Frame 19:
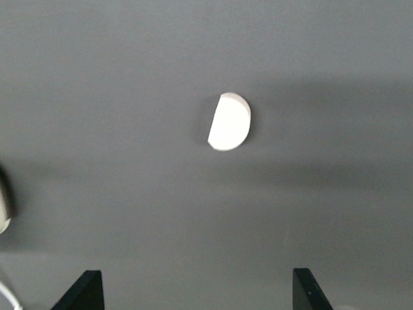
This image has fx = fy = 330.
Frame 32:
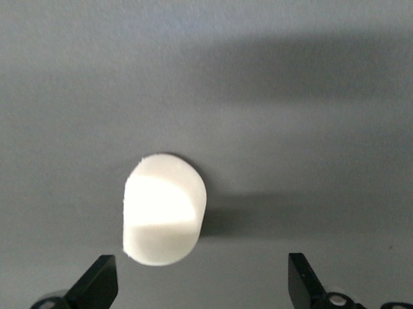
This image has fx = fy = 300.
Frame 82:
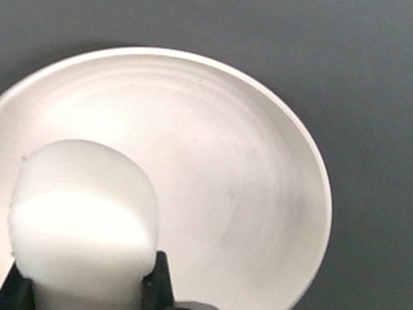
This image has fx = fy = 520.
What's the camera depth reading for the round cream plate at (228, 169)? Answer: ~289 millimeters.
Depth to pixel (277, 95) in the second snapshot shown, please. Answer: ~155 millimeters.
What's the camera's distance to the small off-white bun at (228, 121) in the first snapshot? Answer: ~370 millimeters.
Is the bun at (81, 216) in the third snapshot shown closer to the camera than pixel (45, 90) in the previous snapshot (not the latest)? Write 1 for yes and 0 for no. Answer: 1
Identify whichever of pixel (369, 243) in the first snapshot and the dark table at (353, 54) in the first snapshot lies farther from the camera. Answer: Pixel (369, 243) in the first snapshot.
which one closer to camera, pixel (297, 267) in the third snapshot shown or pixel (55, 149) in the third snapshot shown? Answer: Pixel (55, 149) in the third snapshot shown.
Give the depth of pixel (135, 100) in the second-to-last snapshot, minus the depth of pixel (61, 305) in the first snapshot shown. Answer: 47 millimeters.
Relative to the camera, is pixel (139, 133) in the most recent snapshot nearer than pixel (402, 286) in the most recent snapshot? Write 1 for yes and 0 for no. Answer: 1
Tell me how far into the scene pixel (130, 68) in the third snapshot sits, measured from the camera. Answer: ~254 millimeters.
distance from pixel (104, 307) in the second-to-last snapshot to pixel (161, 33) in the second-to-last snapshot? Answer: ~135 millimeters.
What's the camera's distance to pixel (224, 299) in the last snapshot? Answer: ~320 millimeters.
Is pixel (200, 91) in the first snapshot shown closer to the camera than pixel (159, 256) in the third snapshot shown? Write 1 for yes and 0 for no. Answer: 0
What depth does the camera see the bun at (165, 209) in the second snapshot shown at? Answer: ~158 millimeters.
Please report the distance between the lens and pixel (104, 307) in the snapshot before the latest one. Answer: ~137 millimeters.
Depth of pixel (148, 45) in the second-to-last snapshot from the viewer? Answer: ~154 millimeters.
